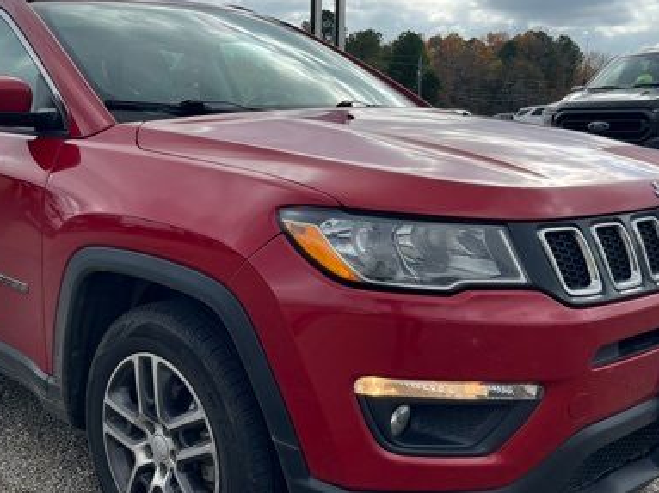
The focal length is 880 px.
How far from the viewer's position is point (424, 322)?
6.15 feet

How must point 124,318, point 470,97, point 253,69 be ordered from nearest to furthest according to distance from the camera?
point 124,318
point 253,69
point 470,97

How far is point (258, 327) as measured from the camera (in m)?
2.01

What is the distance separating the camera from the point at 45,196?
262cm

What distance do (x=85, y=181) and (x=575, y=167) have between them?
1.35m

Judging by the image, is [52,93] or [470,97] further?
[470,97]

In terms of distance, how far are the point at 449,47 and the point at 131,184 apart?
66.1 metres

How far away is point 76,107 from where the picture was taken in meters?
2.67

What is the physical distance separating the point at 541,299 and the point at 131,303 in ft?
4.04

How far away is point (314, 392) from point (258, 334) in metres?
0.19

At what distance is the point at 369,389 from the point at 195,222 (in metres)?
0.61

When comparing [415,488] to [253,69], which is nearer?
[415,488]

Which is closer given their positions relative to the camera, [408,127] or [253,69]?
[408,127]

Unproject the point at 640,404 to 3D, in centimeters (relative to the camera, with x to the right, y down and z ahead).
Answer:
(73, 37, 213)

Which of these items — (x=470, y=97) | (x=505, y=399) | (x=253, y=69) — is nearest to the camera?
(x=505, y=399)

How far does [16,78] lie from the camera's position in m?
2.78

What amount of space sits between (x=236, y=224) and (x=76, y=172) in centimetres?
72

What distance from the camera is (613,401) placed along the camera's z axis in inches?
80.7

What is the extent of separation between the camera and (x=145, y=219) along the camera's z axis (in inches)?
90.0

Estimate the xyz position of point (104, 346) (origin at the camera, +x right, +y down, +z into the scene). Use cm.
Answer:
(-64, 28, 244)

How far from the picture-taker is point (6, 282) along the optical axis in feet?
9.29

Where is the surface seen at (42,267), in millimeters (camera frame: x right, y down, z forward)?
(-885, 63, 2641)

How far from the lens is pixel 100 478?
260cm
